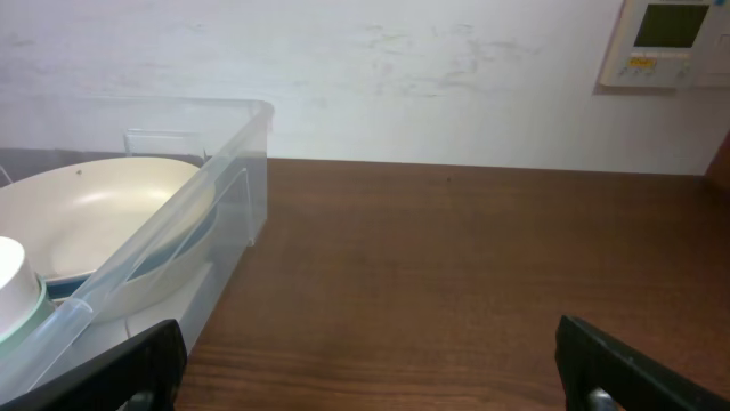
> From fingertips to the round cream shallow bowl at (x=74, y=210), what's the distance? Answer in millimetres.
Something like 412 millimetres.
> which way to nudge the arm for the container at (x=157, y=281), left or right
My answer: left.
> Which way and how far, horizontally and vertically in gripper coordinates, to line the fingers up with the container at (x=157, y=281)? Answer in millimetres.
The alignment correction needed for the container at (x=157, y=281) in the tool frame is 128 millimetres to the left and 68 millimetres down.
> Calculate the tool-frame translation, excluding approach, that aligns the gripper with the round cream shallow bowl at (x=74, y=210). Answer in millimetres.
It's 299 millimetres to the left and 92 millimetres down.
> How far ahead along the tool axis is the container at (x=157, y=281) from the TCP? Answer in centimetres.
Looks like 11.6 centimetres.
